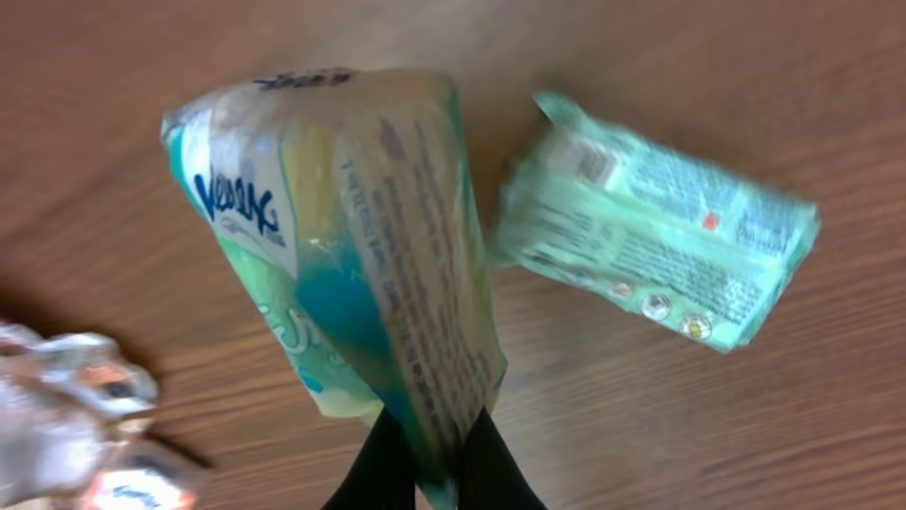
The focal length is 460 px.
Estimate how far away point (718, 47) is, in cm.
18.9
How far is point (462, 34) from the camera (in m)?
0.194
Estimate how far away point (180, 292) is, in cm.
24.3
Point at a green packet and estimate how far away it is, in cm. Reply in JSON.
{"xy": [633, 221], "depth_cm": 18.8}
